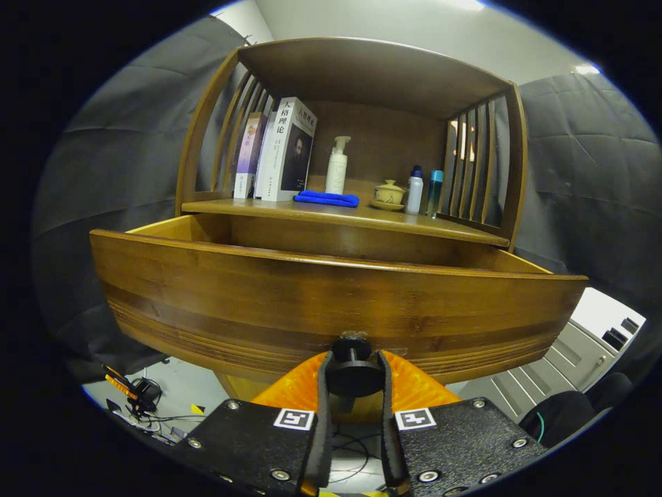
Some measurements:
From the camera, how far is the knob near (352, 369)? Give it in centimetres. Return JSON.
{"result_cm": 10.4}
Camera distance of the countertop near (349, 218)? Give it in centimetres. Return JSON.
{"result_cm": 28.5}
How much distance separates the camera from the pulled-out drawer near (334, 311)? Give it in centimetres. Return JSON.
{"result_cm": 13.3}
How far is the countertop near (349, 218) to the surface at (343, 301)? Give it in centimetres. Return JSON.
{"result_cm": 17.4}
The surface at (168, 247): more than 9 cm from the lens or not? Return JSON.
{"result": true}
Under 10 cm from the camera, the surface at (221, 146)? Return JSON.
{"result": false}
